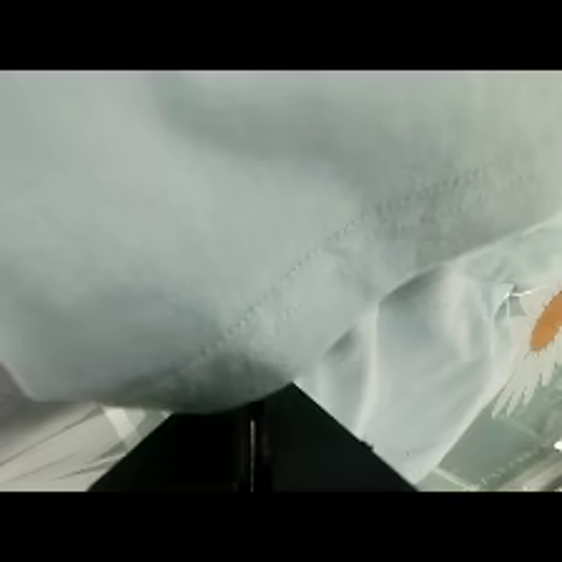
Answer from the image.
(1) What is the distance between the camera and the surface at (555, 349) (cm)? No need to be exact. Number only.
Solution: 30
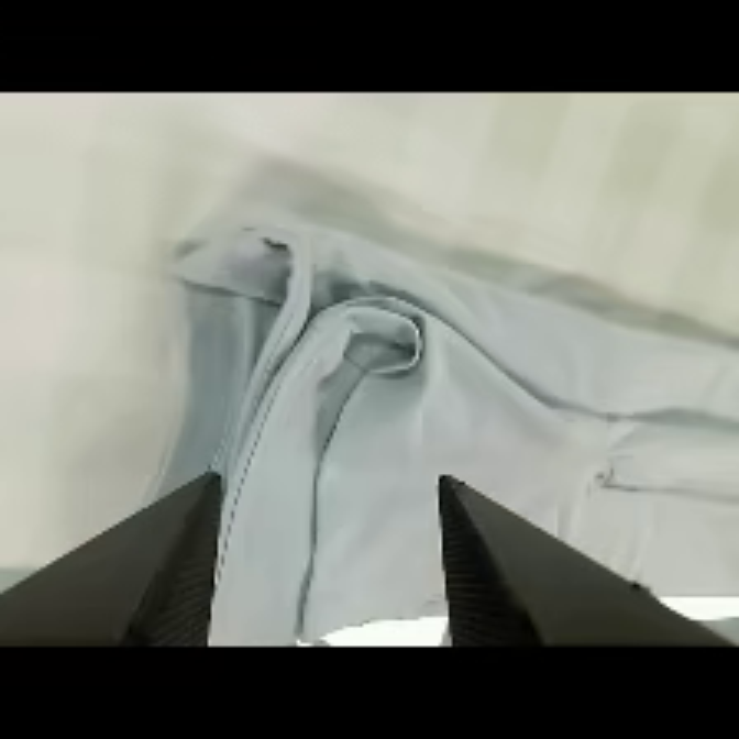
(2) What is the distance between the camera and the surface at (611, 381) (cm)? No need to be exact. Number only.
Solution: 42
